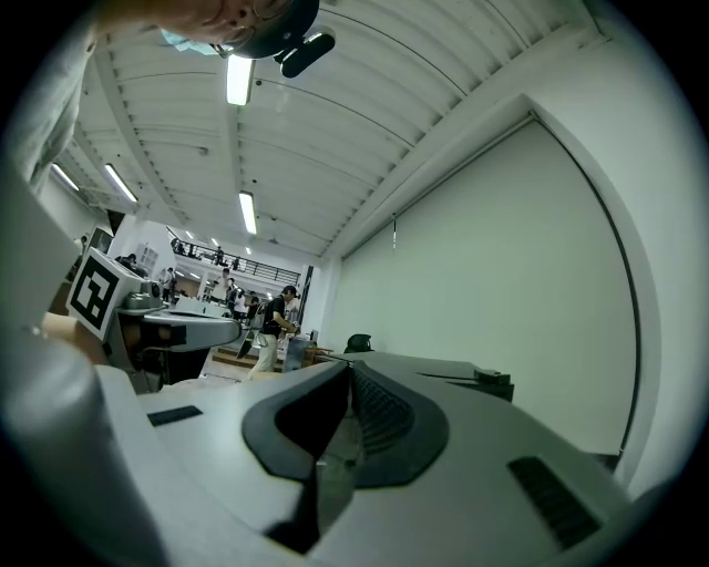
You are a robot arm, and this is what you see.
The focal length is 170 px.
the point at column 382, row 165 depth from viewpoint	1.68 meters.
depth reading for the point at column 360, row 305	2.26 meters.
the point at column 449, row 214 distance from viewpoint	1.23 meters.
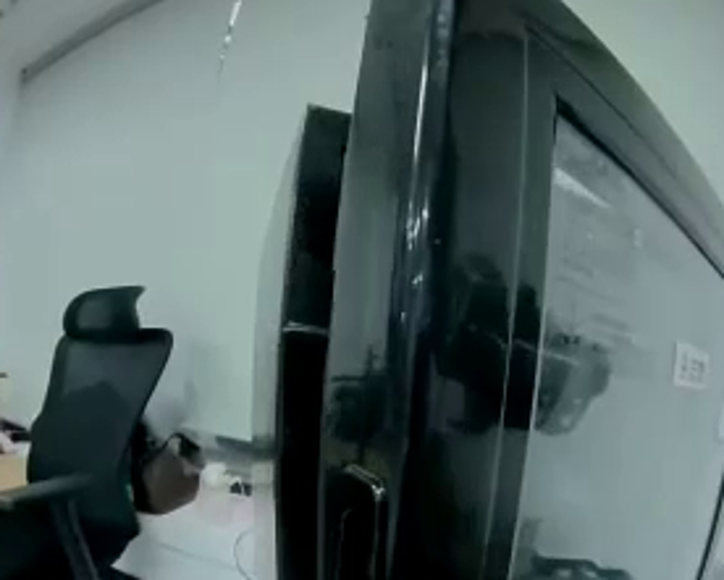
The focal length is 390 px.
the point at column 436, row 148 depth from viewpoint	0.08 meters.
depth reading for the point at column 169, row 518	1.06 meters.
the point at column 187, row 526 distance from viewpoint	1.04 meters.
